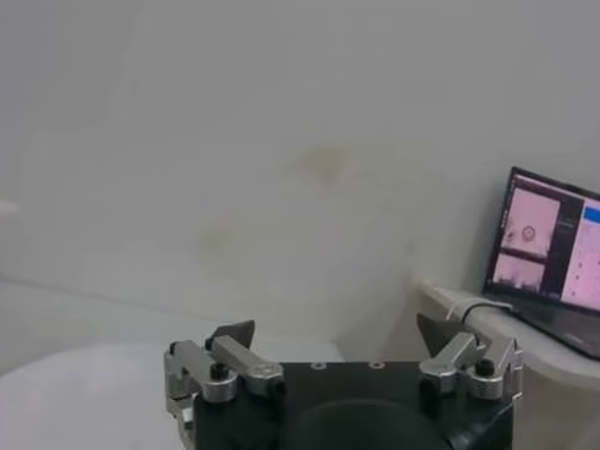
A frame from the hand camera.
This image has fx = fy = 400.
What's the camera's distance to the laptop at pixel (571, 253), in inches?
30.3
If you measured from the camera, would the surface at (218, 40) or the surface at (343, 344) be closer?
surface at (218, 40)
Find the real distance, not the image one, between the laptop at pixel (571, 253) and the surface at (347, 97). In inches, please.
21.2
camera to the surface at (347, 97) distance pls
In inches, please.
28.3
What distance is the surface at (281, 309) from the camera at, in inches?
29.5
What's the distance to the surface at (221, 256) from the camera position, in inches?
28.3
